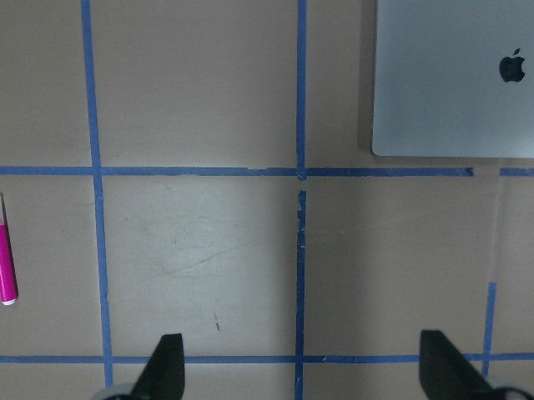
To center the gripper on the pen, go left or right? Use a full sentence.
The pen is positioned to the gripper's left.
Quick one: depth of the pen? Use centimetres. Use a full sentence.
The depth of the pen is 46 centimeters.
